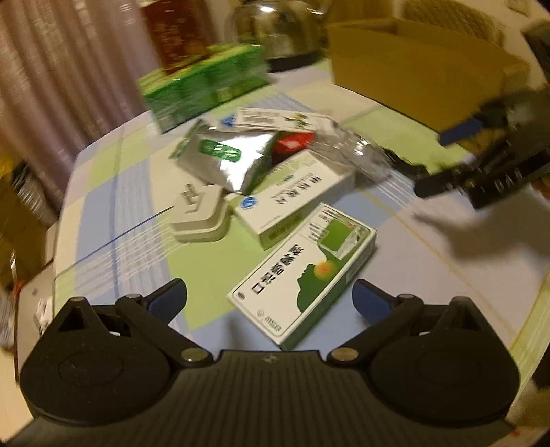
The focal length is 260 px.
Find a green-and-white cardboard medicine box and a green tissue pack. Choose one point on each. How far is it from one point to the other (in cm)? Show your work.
Green-and-white cardboard medicine box: at (293, 287), depth: about 17.5 cm
Green tissue pack: at (235, 68), depth: about 45.3 cm
Gap across the image: about 36.3 cm
Depth gap = 45.3 - 17.5 = 27.8 cm
Distance = sqrt(gap across the image^2 + depth gap^2) = sqrt(36.3^2 + 27.8^2) = 45.7 cm
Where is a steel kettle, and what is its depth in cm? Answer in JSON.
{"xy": [285, 26], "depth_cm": 50.1}
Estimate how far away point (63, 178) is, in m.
1.152
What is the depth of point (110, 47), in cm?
93.8
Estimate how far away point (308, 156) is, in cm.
28.0
